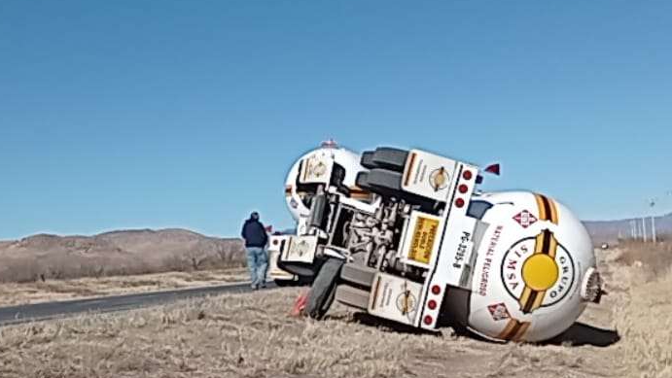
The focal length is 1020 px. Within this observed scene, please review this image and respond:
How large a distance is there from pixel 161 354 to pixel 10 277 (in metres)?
39.7

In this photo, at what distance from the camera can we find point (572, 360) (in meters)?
14.0

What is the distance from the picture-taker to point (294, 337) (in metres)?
14.6

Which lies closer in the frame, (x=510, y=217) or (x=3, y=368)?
(x=3, y=368)

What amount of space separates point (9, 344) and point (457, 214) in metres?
6.98

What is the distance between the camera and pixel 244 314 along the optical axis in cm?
1732

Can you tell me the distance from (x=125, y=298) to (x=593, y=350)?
50.8 ft

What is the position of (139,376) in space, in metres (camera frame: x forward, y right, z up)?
(10.31, -2.01, -1.93)

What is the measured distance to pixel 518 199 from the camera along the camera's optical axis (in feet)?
52.0

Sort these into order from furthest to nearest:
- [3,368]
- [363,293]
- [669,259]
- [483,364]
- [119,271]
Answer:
[119,271] → [669,259] → [363,293] → [483,364] → [3,368]

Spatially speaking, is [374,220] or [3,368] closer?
[3,368]

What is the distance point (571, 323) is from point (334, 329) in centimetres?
359

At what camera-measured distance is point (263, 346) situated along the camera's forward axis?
13.4 meters

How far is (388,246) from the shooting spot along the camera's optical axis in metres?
16.2

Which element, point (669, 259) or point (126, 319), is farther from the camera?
point (669, 259)

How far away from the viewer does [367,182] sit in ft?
53.6

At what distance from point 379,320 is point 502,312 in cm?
267

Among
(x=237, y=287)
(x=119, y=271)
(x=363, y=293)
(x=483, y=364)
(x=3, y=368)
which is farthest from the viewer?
(x=119, y=271)

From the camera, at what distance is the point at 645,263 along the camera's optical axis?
154 feet

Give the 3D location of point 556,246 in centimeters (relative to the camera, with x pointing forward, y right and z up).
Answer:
(1528, 322, -85)

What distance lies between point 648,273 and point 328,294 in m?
24.1

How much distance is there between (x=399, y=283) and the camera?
1564 cm

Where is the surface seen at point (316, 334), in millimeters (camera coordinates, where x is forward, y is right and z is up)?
(15216, -292, -2181)
